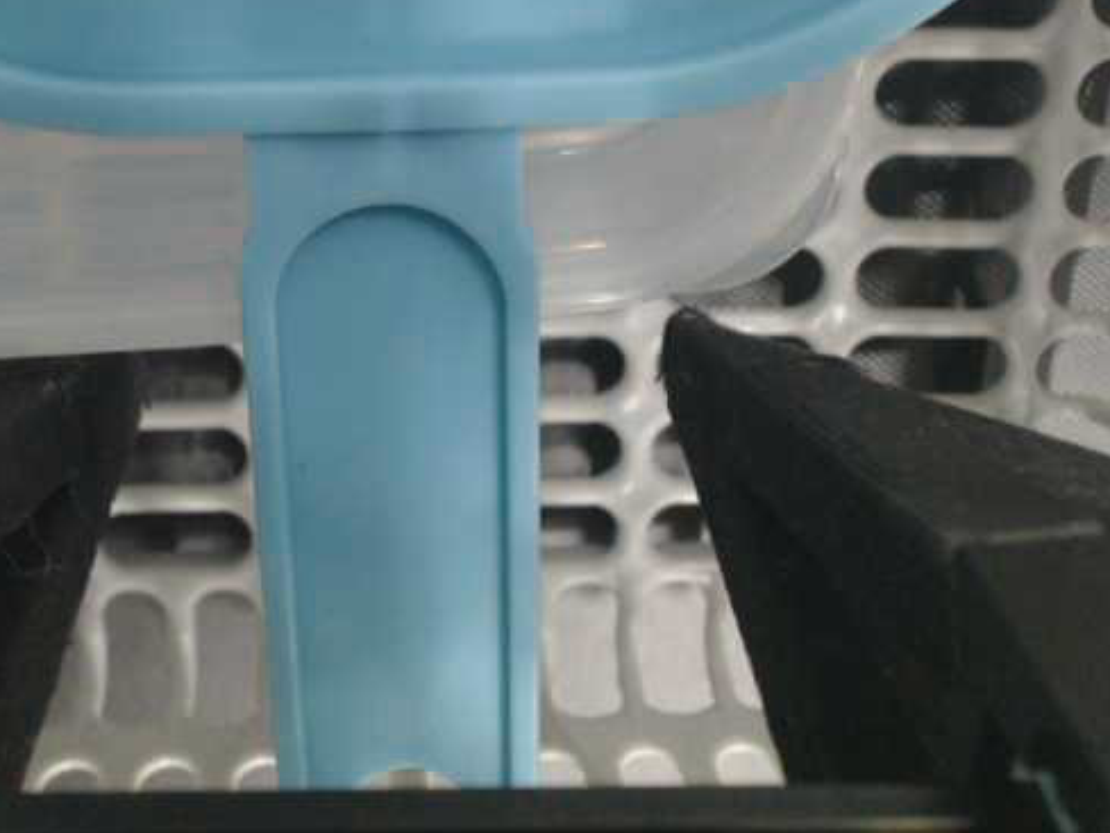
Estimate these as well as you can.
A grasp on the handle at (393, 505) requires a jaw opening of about 1 in.
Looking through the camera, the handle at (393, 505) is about 5 in away.
